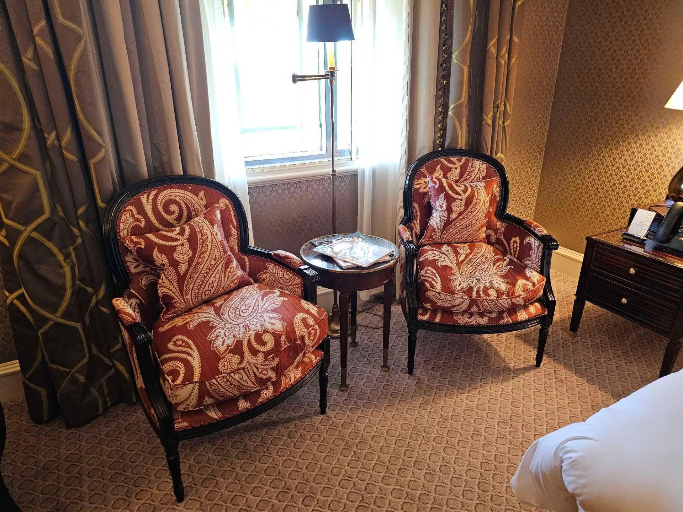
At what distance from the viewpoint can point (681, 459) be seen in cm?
106

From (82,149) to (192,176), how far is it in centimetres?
42

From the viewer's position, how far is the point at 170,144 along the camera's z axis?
6.52 feet

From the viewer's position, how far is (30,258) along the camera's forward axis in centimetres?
177

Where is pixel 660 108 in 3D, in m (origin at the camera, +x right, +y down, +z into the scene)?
(1.81, -0.84, 2.67)

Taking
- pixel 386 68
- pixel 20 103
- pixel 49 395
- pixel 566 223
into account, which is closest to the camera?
pixel 20 103

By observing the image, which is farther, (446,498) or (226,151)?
(226,151)

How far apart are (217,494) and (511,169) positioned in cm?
269

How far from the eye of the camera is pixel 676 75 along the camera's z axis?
2.55 metres

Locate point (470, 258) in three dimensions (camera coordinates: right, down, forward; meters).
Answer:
(0.65, 0.01, 2.37)

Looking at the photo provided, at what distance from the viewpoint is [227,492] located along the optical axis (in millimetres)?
1734

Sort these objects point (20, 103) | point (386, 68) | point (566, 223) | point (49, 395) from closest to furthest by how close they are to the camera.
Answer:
point (20, 103), point (49, 395), point (386, 68), point (566, 223)

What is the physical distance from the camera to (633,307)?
2342 mm

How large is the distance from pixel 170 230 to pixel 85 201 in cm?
35

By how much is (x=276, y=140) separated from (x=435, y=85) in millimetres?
917

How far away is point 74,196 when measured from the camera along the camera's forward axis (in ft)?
5.95

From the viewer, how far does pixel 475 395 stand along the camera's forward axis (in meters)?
2.22

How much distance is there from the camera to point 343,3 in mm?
2402

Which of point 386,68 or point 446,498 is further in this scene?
point 386,68

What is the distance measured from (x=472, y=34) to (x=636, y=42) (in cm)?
99

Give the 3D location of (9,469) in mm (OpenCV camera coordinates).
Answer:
(-1293, 829, 1829)

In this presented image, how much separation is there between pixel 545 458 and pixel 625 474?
0.71 feet

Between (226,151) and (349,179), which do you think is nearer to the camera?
(226,151)
